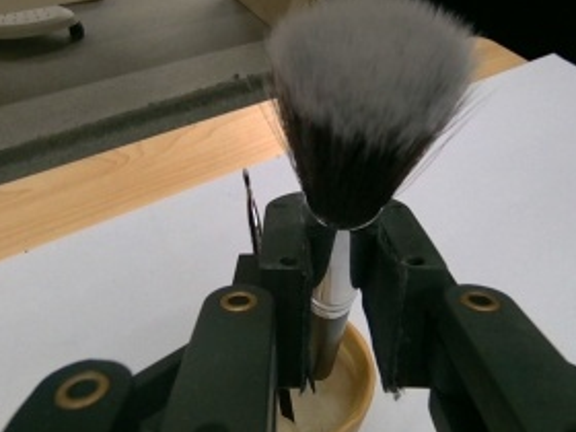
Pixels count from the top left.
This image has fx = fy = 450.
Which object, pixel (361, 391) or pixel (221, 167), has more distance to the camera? pixel (221, 167)
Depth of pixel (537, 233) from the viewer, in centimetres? 34.2
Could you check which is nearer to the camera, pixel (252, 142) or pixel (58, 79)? pixel (252, 142)
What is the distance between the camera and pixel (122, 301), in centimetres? 28.1
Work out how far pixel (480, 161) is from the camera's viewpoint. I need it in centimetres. 39.4
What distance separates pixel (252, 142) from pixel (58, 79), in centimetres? 133.3
